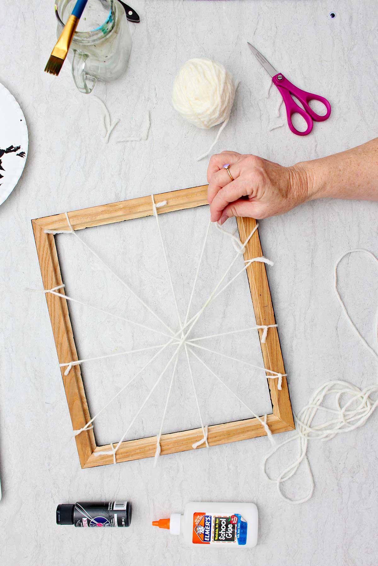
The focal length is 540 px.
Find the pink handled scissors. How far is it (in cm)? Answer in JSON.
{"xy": [296, 92], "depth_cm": 71.1}
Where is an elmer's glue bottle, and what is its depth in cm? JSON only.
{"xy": [214, 524], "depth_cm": 68.9}
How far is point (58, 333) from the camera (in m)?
0.70
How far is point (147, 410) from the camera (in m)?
0.71
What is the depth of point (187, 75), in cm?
66.3
